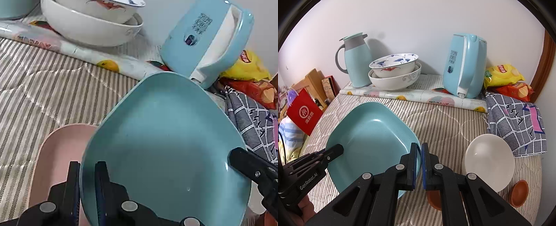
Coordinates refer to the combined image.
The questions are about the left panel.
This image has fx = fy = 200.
the depth at pixel <207, 190> in cm? Answer: It's 16.5 cm away.
How far off is the teal square plate located at <165, 150> from the pink plate located at <56, 160> in cm? Answer: 10.7 cm or so.
Let me know the depth of the teal square plate located at <165, 150>. Report lengths in cm. Answer: About 16.3 cm.
